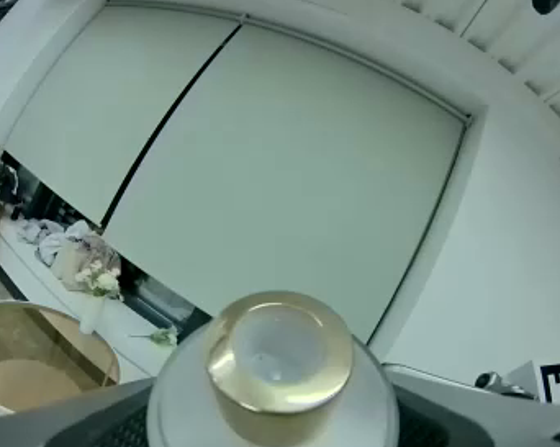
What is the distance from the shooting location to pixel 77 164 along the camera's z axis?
1.522m

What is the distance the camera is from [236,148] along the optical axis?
1.488 m

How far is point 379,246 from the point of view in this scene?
1.354 metres

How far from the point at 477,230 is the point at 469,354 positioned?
0.672m

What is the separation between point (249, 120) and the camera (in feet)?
4.988

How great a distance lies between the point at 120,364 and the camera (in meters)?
1.064

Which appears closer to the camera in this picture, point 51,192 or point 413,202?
point 413,202

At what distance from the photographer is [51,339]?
0.790 metres

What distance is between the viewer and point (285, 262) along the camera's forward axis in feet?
4.441

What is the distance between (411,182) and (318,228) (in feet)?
2.135

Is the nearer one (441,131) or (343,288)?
(343,288)

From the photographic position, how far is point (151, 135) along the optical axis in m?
1.531

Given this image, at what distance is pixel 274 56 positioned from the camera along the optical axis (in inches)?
63.51

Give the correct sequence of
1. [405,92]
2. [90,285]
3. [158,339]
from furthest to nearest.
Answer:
[405,92]
[158,339]
[90,285]

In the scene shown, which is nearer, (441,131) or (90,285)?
(90,285)

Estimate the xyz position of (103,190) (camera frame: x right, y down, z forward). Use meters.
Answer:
(-1.183, -0.251, 1.473)

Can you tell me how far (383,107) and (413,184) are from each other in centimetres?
54.6

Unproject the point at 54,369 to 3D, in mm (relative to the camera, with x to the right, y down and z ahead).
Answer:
(-1015, 618, 747)

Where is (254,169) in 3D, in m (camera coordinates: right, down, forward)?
(-0.148, -0.322, 1.458)

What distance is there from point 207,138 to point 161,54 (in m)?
0.930

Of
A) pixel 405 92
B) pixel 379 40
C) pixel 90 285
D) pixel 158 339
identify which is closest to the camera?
pixel 90 285

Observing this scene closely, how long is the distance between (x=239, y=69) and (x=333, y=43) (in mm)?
682

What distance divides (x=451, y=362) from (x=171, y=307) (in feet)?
5.944
